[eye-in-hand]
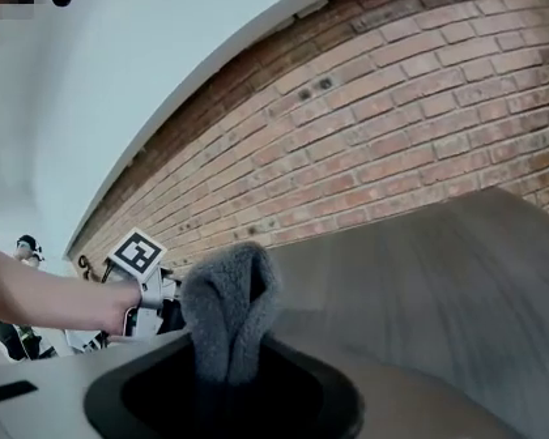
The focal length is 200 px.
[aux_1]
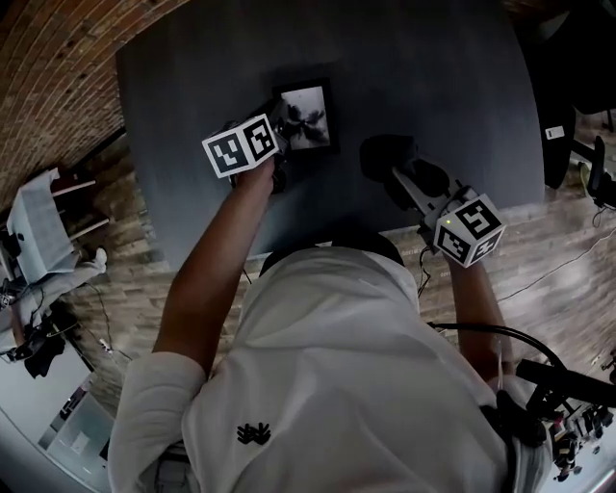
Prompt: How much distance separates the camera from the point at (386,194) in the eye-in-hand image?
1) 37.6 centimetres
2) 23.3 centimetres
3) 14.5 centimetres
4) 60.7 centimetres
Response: 4

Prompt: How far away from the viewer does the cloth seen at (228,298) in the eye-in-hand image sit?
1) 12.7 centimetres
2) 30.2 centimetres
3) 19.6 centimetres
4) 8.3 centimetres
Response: 4

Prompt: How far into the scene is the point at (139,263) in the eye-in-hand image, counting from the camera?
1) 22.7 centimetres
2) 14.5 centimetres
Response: 1

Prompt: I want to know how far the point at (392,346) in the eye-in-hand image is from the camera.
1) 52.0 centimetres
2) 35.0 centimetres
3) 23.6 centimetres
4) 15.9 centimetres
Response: 3

